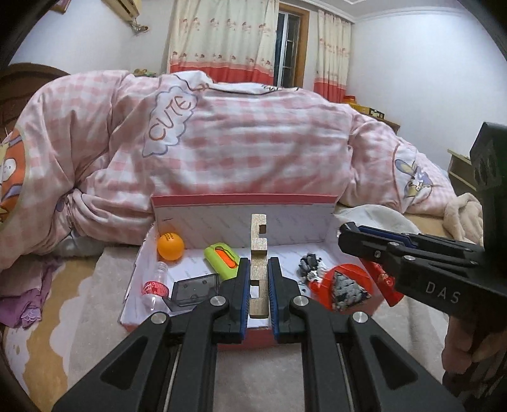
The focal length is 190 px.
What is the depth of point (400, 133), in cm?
164.1
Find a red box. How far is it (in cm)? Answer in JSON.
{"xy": [259, 338], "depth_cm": 14.8}
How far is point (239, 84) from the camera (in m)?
0.292
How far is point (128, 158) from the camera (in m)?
0.249
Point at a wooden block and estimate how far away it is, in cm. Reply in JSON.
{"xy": [259, 250], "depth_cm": 12.6}
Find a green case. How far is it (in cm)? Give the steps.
Pixel: (221, 257)
Opposite edges: (213, 268), (234, 251)
Apparent span = sqrt((234 - 213)^2 + (268 - 251)^2) = 27 px
True span: about 3.6 cm
Distance = focal length * true span / apparent span = 190 * 3.6 / 27 = 25.3 cm
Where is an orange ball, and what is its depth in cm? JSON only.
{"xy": [170, 246], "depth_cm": 24.0}
